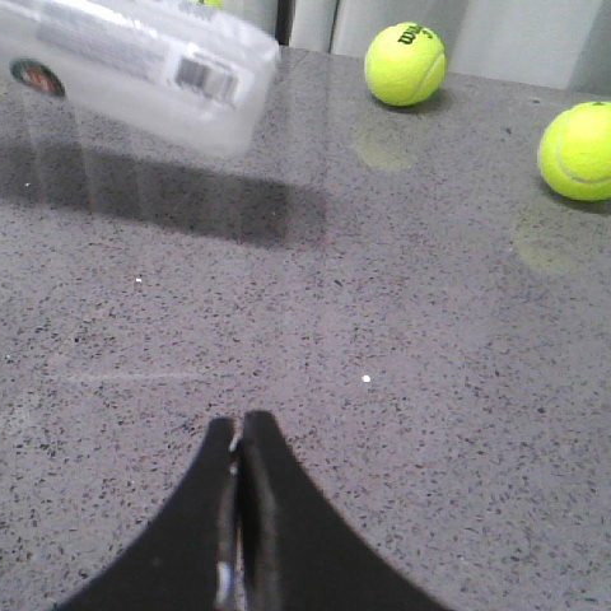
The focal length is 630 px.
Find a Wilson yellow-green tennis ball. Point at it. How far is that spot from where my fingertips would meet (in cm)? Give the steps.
Where the fingertips would meet: at (256, 462), depth ≈ 11.7 cm
Wilson yellow-green tennis ball: at (593, 147), depth ≈ 40.5 cm
Forward = object depth − fingertip depth = 40.5 − 11.7 = 28.8 cm
Right of the fingertips ≈ 22.3 cm
Down from the fingertips ≈ -12.4 cm
Total distance = √(forward² + right² + down²) = √(28.8² + 22.3² + (-12.4)²) = 38.5 cm
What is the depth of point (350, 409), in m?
0.297
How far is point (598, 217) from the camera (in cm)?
42.8
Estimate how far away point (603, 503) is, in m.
0.264
